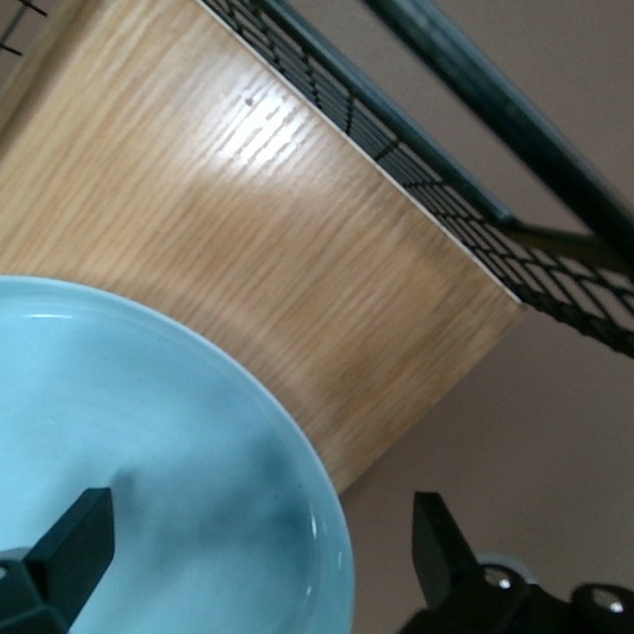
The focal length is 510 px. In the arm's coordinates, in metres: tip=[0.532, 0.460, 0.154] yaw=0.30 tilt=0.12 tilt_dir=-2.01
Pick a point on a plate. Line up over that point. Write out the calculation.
Plate: at (74, 436)
Going straight down, the gripper lands at: (268, 505)
Error right in the image: about -0.058 m
Error up in the image: about 0.025 m
Image right, in the arm's axes = (cos(yaw), sin(yaw)) = (cos(0.30), sin(0.30)) = (0.955, 0.296)
Image up, in the arm's axes = (-sin(yaw), cos(yaw)) = (-0.296, 0.955)
Move = error right * image right + error up * image up = -0.058 * (0.955, 0.296) + 0.025 * (-0.296, 0.955) = (-0.063, 0.007) m
Goal = tip + move = (0.532, 0.460) + (-0.063, 0.007) = (0.469, 0.467) m
Length of the move = sqrt((-0.063)^2 + 0.007^2) = 0.063 m
Already lined up (within 0.02 m)? 0.063 >= 0.02, so no
